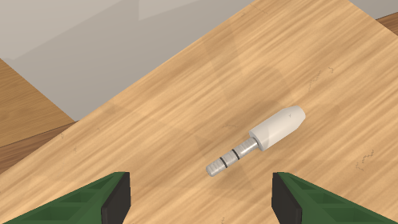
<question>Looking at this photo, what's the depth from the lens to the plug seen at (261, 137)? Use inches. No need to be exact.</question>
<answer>6 inches.</answer>
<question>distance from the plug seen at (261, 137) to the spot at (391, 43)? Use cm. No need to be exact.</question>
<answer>Around 10 centimetres, point to point.</answer>
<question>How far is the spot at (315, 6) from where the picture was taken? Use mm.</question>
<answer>208 millimetres from the camera.</answer>
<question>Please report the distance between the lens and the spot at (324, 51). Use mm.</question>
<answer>The camera is 193 millimetres from the spot at (324, 51).</answer>
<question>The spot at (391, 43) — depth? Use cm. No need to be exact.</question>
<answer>Roughly 19 centimetres from the viewpoint.</answer>
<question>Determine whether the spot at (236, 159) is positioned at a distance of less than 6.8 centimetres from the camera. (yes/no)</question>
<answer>no</answer>
